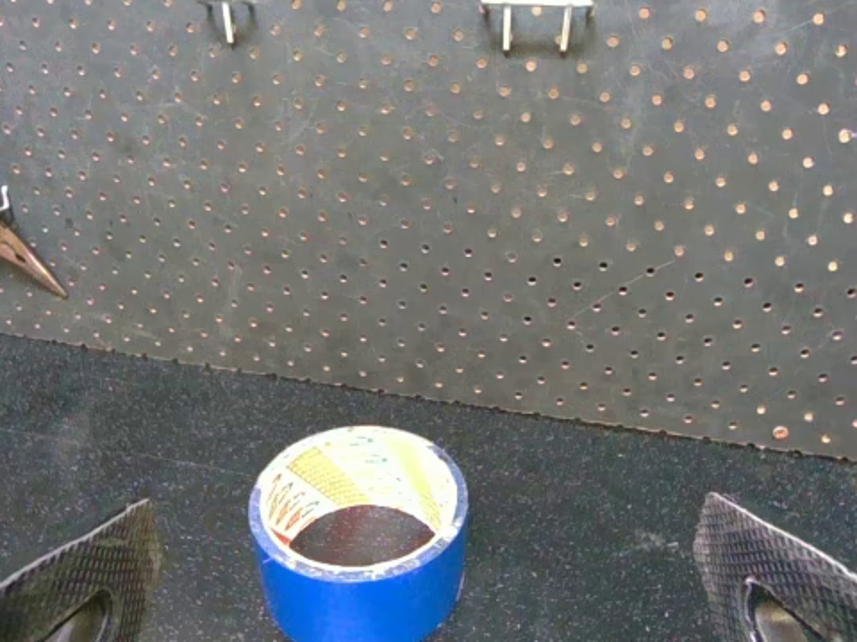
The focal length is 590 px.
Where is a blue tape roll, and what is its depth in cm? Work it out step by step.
Pixel: (386, 600)
Opposite edges: (252, 534), (465, 534)
Apparent size = 465 − 252 = 213 px
Actual size ≈ 8.5 cm
Depth = focal length × actual size / apparent size = 590 × 8.5 / 213 = 23.5 cm
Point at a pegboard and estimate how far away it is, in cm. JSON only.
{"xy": [648, 230], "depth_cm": 31.4}
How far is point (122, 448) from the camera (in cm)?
34.3
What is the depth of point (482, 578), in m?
0.271
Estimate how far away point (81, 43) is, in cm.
34.7
